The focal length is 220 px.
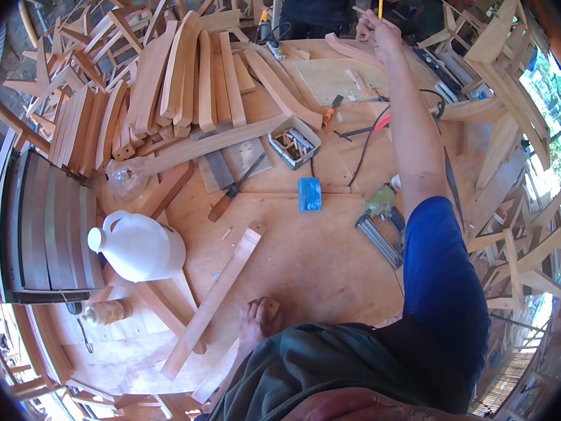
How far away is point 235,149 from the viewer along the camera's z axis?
637 mm

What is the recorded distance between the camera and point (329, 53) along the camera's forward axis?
796 millimetres

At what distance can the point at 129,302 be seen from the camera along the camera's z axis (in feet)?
1.571

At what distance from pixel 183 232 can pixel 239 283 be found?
21.6 centimetres

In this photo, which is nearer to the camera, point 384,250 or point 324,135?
point 384,250

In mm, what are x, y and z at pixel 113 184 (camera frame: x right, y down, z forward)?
(-523, -77, 524)

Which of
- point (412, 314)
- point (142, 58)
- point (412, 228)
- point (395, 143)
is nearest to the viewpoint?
point (412, 314)

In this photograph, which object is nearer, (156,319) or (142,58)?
(156,319)

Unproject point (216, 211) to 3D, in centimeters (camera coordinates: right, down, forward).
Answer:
(-17.6, 0.3, 57.5)

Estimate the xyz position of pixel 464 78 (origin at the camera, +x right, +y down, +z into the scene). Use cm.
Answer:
(123.0, -86.0, 81.5)

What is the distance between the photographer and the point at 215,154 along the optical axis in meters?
0.613

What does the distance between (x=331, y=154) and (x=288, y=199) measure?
208mm

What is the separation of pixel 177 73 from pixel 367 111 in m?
0.679

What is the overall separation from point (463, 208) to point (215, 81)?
1.066 m

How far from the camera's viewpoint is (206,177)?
1.993 ft

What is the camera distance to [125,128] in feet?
1.911

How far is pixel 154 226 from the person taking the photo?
0.407m

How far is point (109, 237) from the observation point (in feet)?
0.917

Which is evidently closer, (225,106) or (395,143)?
(395,143)

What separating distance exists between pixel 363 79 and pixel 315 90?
23.8 centimetres

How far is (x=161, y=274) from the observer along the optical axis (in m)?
0.417

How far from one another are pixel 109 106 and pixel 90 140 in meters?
0.153

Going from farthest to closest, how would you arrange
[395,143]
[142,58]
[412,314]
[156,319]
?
[142,58]
[156,319]
[395,143]
[412,314]
